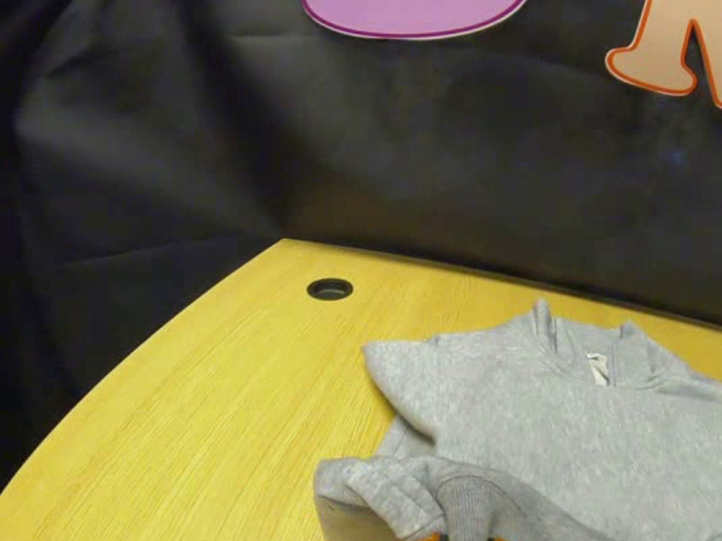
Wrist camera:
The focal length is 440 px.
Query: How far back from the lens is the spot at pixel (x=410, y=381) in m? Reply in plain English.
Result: Estimated at 0.296m.
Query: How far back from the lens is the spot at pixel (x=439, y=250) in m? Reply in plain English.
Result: Estimated at 0.526m.
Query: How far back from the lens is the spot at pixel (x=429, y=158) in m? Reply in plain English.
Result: Estimated at 0.474m.
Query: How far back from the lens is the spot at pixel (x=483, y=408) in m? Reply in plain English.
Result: Estimated at 0.269m.
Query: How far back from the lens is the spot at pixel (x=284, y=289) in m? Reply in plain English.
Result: Estimated at 0.480m.
